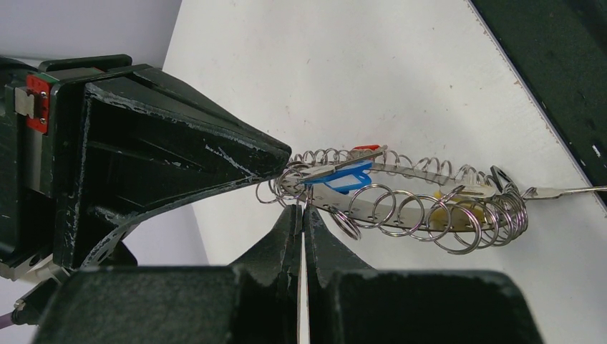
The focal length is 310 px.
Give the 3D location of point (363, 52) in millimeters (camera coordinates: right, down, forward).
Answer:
(58, -126, 318)

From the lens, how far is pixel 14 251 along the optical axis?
0.440ft

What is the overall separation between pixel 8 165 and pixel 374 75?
0.28m

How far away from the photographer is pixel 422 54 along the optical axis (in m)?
0.27

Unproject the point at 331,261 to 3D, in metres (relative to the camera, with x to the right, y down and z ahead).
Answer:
(0.006, 0.022, 0.081)

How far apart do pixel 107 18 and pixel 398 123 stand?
2.263 ft

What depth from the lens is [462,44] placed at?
0.799ft

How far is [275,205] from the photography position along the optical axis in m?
0.49

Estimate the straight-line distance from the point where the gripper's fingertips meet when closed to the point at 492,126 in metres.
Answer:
0.18

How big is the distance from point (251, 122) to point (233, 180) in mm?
383

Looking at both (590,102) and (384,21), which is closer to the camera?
(590,102)

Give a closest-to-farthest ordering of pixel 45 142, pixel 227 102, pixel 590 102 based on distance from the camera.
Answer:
pixel 45 142, pixel 590 102, pixel 227 102

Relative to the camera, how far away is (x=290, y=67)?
413 millimetres

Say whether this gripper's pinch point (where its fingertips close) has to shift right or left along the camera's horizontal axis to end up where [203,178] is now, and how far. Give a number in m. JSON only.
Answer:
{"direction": "left", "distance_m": 0.046}

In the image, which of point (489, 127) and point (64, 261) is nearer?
point (64, 261)

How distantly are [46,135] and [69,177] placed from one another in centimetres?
1.9

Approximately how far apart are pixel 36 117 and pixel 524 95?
274 millimetres

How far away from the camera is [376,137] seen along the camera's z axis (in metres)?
0.32

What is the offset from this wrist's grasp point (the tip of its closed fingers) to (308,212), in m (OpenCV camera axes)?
(0.002, -0.003, -0.021)

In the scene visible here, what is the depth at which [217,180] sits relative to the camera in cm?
14.2

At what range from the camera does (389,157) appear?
1.020 ft

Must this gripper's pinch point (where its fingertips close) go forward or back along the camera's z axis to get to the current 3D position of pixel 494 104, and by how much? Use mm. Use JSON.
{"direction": "forward", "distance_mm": 83}

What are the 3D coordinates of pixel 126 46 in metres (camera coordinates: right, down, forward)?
(-0.435, -0.307, 0.736)

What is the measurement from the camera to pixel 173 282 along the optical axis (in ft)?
0.11

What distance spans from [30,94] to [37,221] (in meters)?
0.06

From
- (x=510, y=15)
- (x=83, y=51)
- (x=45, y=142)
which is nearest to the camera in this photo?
(x=45, y=142)

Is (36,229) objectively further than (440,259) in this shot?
No
